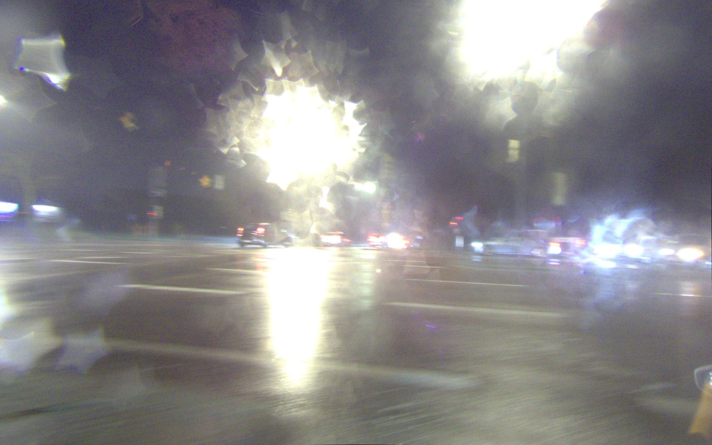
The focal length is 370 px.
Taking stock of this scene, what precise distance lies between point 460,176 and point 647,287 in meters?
32.9

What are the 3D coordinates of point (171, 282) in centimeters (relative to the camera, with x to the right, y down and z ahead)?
(-424, 124, 827)

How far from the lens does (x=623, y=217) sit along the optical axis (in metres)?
38.2

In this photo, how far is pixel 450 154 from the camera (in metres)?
47.9

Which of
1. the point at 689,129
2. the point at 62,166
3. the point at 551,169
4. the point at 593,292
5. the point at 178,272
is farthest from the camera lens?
the point at 62,166

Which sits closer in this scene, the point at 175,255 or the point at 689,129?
the point at 175,255

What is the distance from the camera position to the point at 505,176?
42.2 meters

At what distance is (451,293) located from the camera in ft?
25.6

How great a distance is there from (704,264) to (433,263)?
36.1 feet

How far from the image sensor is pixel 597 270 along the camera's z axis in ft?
40.6

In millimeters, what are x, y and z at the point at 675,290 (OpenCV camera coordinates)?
(7737, 1534, 8932)

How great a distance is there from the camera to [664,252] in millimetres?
15617

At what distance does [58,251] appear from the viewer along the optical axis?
14406mm

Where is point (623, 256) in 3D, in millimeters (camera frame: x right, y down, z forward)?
(13796, 1570, 19029)

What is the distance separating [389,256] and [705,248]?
1249 centimetres

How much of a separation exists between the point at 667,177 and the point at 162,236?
4947cm

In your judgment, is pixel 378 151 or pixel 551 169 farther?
pixel 378 151

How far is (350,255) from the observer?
15.8 meters

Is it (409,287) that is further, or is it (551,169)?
(551,169)

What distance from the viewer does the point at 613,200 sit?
3856 centimetres

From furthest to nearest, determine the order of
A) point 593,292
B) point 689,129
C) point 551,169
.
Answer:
point 689,129
point 551,169
point 593,292

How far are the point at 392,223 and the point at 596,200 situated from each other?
74.7ft

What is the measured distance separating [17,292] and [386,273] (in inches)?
320
